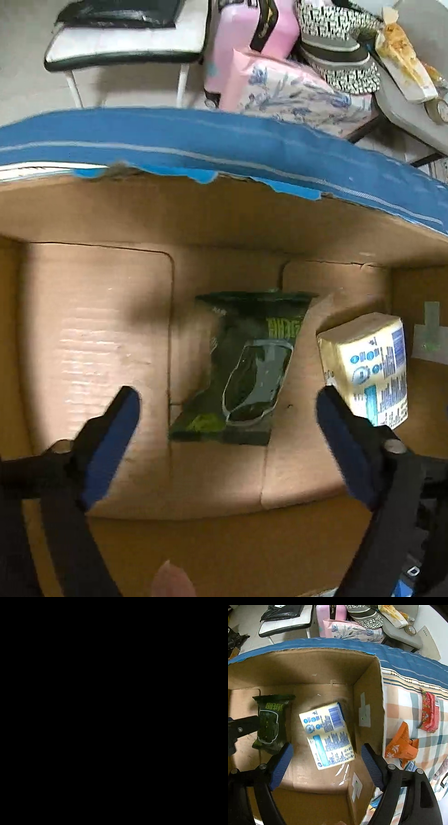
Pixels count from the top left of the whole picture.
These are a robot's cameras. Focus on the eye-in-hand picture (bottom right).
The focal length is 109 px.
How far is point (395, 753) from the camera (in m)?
0.168
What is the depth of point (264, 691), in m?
0.201
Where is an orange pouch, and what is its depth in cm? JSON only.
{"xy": [401, 745], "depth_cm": 16.4}
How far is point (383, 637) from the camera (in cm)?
60.9
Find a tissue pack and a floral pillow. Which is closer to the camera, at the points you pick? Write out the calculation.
Tissue pack: pixel (327, 734), depth ≈ 15.0 cm
Floral pillow: pixel (352, 631), depth ≈ 61.8 cm
Comparison: 15.0 < 61.8
Answer: tissue pack
